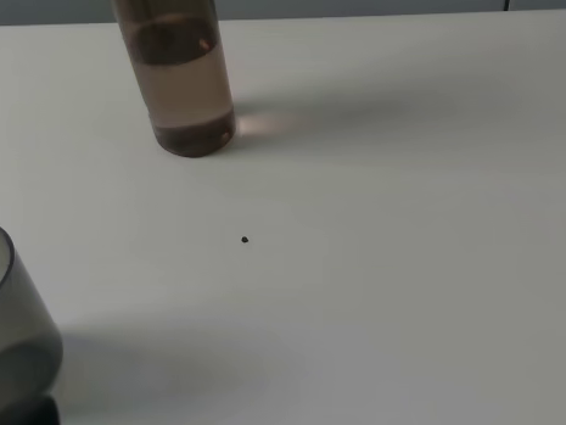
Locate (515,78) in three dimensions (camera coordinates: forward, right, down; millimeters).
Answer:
(606, 191, -110)

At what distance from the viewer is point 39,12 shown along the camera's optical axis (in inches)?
32.68

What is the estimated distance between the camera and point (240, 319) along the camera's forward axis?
0.449 m

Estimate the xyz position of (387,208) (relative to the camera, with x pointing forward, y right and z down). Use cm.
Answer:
(50.7, 7.2, -0.3)

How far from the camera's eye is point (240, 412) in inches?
15.97

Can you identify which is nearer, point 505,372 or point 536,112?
point 505,372

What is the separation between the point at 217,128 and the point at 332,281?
16.4 centimetres

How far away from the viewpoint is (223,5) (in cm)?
80.5

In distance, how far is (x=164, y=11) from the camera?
477 mm

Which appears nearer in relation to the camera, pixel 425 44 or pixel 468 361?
pixel 468 361

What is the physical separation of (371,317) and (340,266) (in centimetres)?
4.5

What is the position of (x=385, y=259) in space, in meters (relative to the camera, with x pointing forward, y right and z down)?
(0.473, 0.066, 0.031)

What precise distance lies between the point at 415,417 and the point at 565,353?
0.314ft

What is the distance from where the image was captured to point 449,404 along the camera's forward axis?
0.398 meters

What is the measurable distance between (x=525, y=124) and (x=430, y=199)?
11.3 centimetres

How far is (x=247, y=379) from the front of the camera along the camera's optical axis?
41.9 cm

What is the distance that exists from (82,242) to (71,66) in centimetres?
22.5

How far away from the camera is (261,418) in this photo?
40.2 cm

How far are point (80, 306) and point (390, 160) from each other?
0.238m

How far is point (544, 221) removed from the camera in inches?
19.16
